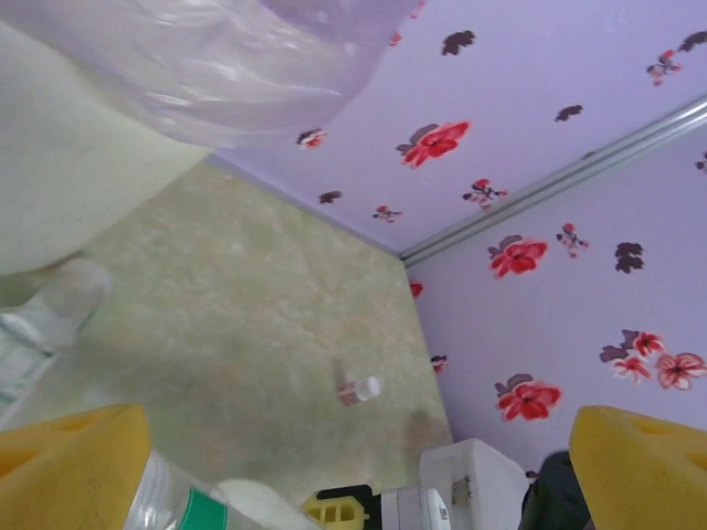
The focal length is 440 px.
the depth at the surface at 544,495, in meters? 0.243 meters
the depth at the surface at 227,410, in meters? 0.432 meters
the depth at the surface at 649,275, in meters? 0.729 meters
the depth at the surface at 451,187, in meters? 0.808 meters
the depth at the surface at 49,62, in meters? 0.165 meters
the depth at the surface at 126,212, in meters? 0.311 meters
